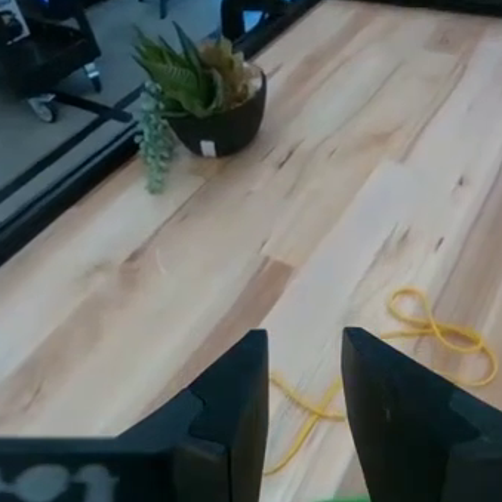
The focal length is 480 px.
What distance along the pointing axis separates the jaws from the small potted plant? ~334 millimeters
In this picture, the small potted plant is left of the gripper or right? left
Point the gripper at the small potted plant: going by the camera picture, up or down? up
